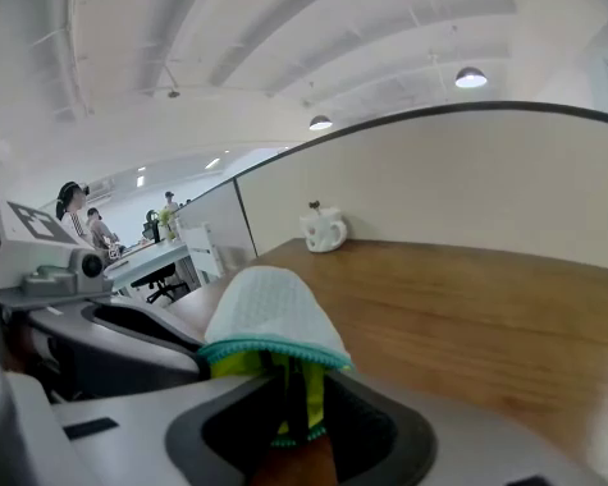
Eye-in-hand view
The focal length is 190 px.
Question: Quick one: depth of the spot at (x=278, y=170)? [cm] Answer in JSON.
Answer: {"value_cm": 58.9}

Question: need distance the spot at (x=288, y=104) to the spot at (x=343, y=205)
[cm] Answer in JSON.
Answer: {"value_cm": 542.4}

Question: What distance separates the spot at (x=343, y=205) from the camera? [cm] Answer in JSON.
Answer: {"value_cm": 48.3}

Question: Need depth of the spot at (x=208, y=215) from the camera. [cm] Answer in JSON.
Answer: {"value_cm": 106.9}

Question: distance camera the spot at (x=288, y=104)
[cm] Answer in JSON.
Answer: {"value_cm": 457.9}

